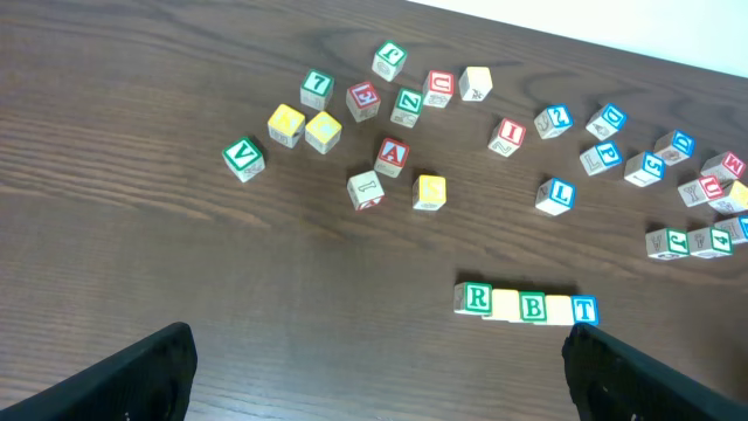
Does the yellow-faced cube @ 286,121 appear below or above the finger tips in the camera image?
above

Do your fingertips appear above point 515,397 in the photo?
yes

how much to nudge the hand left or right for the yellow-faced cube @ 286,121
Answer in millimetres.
left 97 millimetres

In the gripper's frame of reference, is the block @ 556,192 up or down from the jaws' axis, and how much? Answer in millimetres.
down 102 millimetres

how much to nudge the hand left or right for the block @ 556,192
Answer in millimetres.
right 209 millimetres

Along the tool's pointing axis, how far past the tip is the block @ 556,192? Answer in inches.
13.2 inches

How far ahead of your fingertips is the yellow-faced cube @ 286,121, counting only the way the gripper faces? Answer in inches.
13.3 inches

